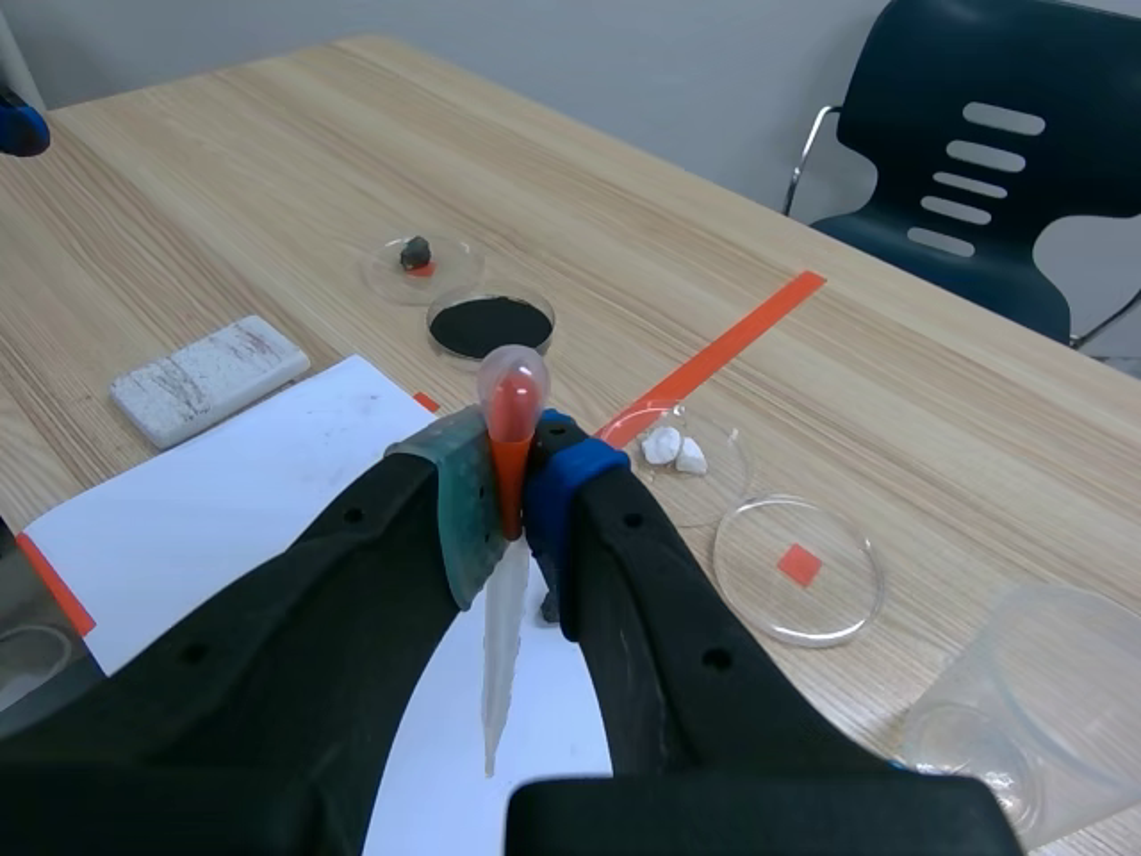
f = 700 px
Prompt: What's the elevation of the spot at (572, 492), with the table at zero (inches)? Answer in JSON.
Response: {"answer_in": 9.6}

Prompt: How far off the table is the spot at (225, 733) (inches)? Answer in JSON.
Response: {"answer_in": 10.2}

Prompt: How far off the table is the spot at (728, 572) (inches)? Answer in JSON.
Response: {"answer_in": 0.0}

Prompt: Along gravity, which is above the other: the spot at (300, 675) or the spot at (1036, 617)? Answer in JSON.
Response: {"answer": "spot at (300, 675)"}

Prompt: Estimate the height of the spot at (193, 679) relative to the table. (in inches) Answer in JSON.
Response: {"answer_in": 10.3}

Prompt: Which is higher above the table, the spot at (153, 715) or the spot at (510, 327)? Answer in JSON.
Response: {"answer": "spot at (153, 715)"}

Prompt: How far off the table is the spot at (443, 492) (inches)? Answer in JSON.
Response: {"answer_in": 9.5}

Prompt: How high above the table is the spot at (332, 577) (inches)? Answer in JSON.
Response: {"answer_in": 10.0}

